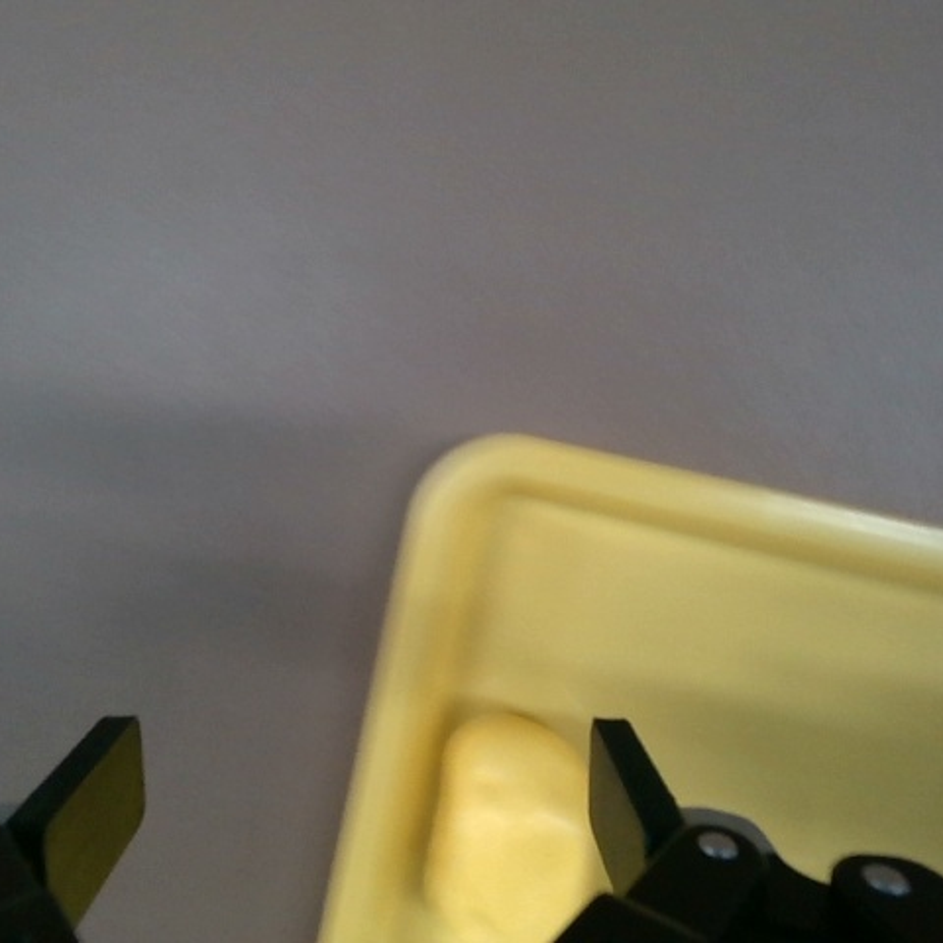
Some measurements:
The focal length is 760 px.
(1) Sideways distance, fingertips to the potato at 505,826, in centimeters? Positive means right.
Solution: +4
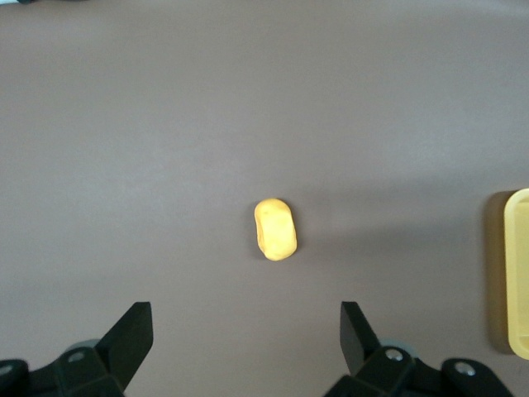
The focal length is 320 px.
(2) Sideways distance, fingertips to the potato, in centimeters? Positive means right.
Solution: +2
